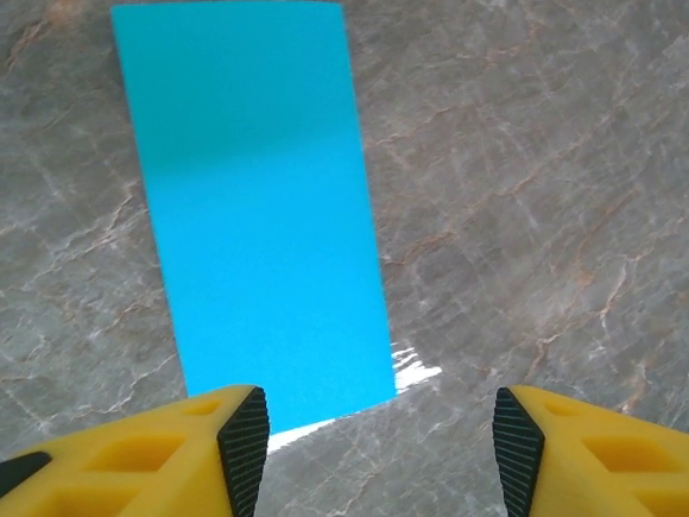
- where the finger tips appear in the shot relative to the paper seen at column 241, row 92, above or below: below
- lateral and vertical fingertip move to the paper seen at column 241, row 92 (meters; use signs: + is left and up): [+0.061, +0.039]
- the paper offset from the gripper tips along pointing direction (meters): 0.139
